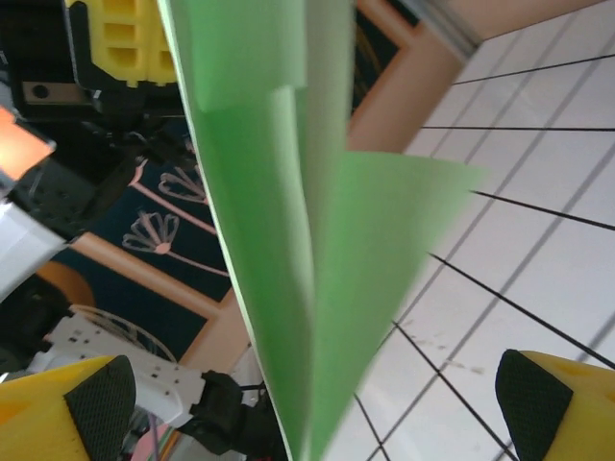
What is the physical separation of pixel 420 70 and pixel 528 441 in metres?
0.820

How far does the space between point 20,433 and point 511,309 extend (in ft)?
1.268

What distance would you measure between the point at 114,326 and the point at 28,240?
525 mm

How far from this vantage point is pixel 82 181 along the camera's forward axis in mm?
254

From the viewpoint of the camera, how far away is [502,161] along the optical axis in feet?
1.602

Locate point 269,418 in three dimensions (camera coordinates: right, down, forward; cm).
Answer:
(-5.5, 26.8, 55.1)

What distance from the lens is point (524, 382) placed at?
8.2 centimetres

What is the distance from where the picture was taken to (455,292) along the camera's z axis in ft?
1.414

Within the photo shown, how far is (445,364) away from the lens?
1.275 feet

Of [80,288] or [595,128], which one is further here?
[80,288]

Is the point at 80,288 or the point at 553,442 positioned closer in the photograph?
the point at 553,442

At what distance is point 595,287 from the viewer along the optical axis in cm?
30.7

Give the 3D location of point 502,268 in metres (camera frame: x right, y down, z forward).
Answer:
(0.205, 0.036, 0.396)

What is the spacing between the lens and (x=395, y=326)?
487 mm

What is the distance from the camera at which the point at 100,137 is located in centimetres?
25.3

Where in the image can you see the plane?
[288,240]

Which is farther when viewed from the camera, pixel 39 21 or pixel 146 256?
pixel 146 256

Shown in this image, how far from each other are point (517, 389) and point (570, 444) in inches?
0.65
